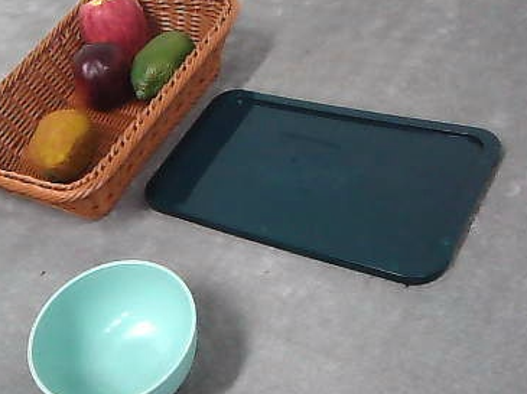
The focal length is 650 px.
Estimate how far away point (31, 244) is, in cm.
59.5
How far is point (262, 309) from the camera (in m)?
0.489
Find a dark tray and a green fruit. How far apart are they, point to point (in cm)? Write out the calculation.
Dark tray: at (325, 182), depth ≈ 54.5 cm
Green fruit: at (160, 61), depth ≈ 61.7 cm
Difference in the image plane ≈ 18.8 cm
Depth difference = 61.7 - 54.5 = 7.2 cm
Total distance = √(difference in the image plane² + depth difference²) = √(18.8² + 7.2²) = 20.1 cm
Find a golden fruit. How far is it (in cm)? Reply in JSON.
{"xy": [59, 143], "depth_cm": 58.7}
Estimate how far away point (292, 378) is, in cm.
44.7
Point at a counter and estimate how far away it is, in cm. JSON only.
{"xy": [456, 368], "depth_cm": 42.2}
